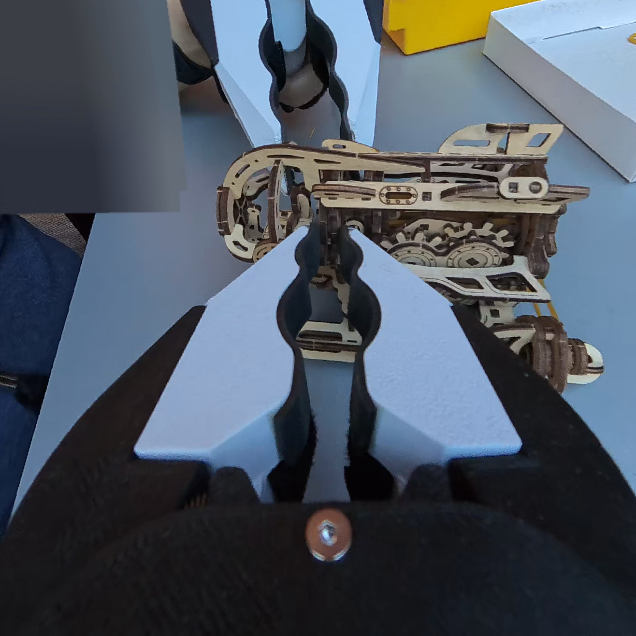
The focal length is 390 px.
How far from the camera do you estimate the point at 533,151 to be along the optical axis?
0.131 metres

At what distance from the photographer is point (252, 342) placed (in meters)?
0.087

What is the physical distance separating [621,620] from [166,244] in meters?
0.248

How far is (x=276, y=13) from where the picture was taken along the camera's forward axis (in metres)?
0.180

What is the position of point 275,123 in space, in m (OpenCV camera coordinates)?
(-0.018, -0.083, 0.156)

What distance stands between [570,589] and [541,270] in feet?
0.369

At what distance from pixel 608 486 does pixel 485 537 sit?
2.4cm

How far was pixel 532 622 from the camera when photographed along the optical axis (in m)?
0.047

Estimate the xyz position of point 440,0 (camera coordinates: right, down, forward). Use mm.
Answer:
(101, -263, 282)

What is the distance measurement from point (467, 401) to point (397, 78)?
0.325 meters

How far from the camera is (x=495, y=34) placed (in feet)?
0.916

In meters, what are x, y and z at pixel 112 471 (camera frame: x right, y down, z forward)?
(-0.032, 0.023, 0.067)

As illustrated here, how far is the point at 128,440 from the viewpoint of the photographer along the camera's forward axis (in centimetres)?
7.1

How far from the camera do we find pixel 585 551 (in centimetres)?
5.5

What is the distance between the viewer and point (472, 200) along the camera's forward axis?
0.417 ft

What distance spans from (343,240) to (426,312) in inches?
1.70

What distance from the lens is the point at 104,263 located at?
242 millimetres
